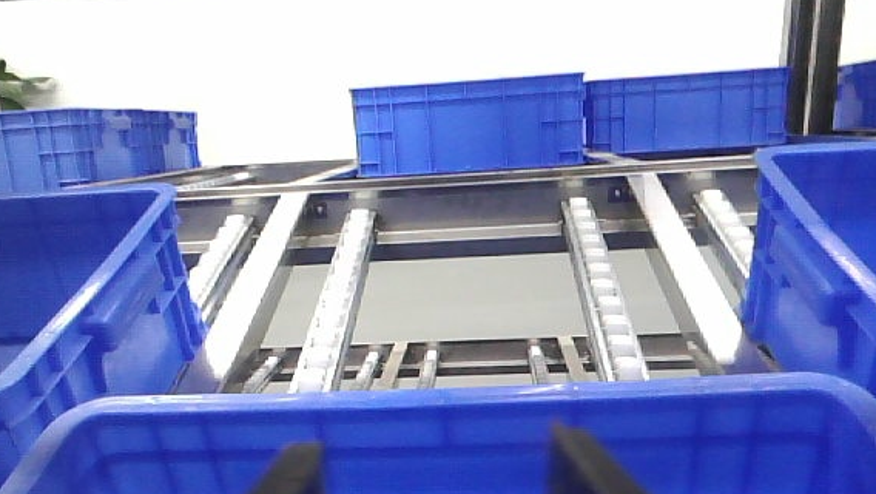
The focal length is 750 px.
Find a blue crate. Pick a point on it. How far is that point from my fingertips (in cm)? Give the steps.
Where the fingertips would meet: pixel (434, 490), depth ≈ 11.7 cm
Blue crate: pixel (522, 122), depth ≈ 129.9 cm
Ahead = object depth - fingertip depth = 129.9 - 11.7 = 118.2 cm
Right of the fingertips ≈ 15.8 cm
Down from the fingertips ≈ -31.1 cm
Distance = √(ahead² + right² + down²) = √(118.2² + 15.8² + (-31.1)²) = 123.2 cm
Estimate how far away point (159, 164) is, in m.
1.664
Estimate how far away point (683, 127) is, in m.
1.536
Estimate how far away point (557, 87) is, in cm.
127.9
